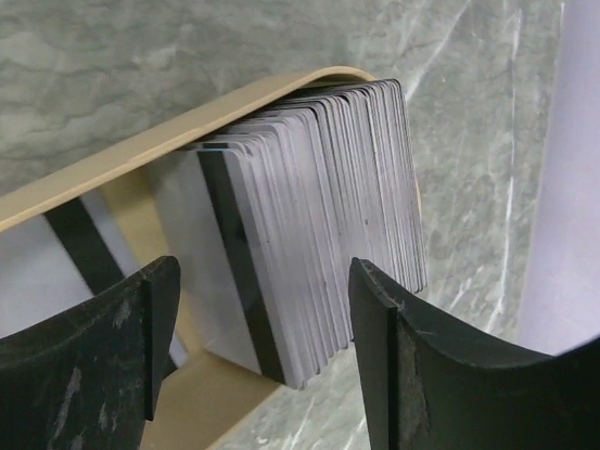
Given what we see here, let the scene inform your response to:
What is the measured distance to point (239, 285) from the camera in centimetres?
15.7

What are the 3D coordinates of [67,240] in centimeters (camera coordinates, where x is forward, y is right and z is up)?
(15.7, -7.9, -0.5)

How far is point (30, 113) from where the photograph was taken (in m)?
0.146

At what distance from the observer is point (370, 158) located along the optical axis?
0.163m

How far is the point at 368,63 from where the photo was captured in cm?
23.2

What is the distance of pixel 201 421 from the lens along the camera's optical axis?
6.71 inches

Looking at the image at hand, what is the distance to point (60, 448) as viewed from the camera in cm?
7.0

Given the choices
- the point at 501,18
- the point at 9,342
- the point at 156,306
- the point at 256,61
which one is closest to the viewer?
the point at 9,342

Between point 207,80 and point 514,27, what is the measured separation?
8.86 inches

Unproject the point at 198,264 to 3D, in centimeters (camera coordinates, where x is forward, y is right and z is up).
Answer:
(17.1, -3.7, -1.4)

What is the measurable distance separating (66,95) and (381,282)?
0.118m

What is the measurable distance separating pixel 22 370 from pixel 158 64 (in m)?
0.132

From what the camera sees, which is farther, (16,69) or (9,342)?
(16,69)

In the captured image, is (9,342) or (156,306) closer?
(9,342)

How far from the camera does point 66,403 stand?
0.071 metres

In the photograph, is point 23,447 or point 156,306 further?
point 156,306

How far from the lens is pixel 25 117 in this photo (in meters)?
0.145

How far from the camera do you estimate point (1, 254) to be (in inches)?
5.69

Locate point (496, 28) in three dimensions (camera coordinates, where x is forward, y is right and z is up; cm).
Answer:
(29.2, 12.2, 12.2)

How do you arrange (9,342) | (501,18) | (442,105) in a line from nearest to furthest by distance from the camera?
(9,342)
(442,105)
(501,18)

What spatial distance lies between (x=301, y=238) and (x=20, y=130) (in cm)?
9.6

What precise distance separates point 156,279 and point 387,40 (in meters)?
0.176

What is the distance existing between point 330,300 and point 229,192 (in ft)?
0.171
